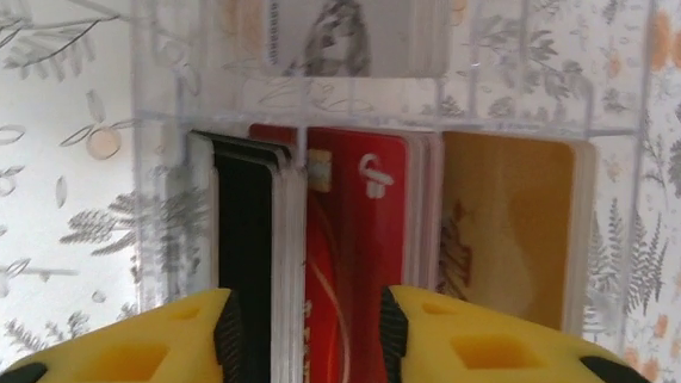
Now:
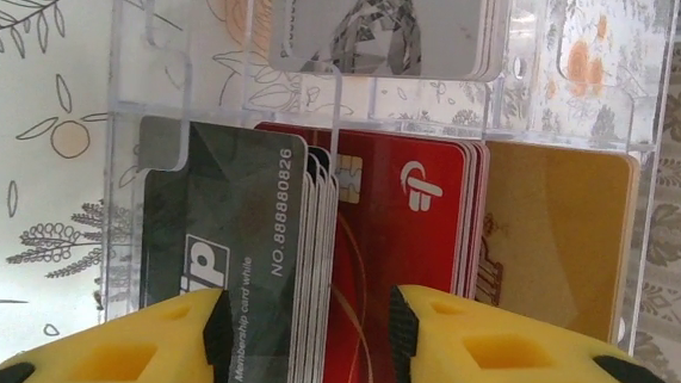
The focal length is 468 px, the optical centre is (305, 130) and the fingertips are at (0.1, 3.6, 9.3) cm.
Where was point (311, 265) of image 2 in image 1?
[284, 247]
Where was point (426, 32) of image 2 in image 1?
[373, 36]
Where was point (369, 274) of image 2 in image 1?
[341, 255]
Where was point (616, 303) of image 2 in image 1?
[567, 286]
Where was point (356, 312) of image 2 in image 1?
[328, 288]
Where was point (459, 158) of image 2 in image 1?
[403, 149]
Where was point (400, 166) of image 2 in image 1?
[358, 158]
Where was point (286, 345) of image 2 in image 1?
[268, 322]
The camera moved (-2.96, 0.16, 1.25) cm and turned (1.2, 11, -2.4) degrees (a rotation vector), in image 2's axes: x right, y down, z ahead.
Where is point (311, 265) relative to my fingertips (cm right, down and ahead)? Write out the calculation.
In image 1: (284, 247)
Lens distortion: small
Corrected for the turn = (284, 247) rotated by (-1.2, -11, 2.4) degrees = (186, 258)
Disparity in x = 186 − 311 = -125 px
Pixels from centre = 186 − 305 = -119 px
Depth = (focal length × move right − pixels from centre × move ahead) / disparity = (468 × (-2.96) − (-119) × 1.25) / (-125) = (-1385.28 − (-148.75)) / (-125) = -1236.53 / (-125) = 9.9 cm
Right of the camera = (x − centre x) × depth / focal length = (311 − 305) × 9.9 / 468 = 0.1 cm
Down from the camera = (y − centre y) × depth / focal length = (265 − 130) × 9.9 / 468 = 2.9 cm
From the fingertips = (right, down, depth) − fingertips = (0.1, 2.9, 9.9) − (0.1, 3.6, 9.3) = (0.0, -0.7, 0.6) cm
Would closing now pinch that exact spot? maybe
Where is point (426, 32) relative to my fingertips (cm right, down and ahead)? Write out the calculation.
In image 1: (373, 36)
Lens distortion: small
Corrected for the turn = (373, 36) rotated by (-1.2, -11, 2.4) degrees = (286, 48)
Disparity in x = 286 − 426 = -140 px
Pixels from centre = 286 − 305 = -19 px
Depth = (focal length × move right − pixels from centre × move ahead) / disparity = (468 × (-2.96) − (-19) × 1.25) / (-140) = (-1385.28 − (-23.75)) / (-140) = -1361.53 / (-140) = 9.7 cm
Right of the camera = (x − centre x) × depth / focal length = (426 − 305) × 9.7 / 468 = 2.5 cm
Down from the camera = (y − centre y) × depth / focal length = (32 − 130) × 9.7 / 468 = -2.0 cm
From the fingertips = (right, down, depth) − fingertips = (2.5, -2.0, 9.7) − (0.1, 3.6, 9.3) = (2.4, -5.6, 0.4) cm
Would closing now pinch that exact spot? no
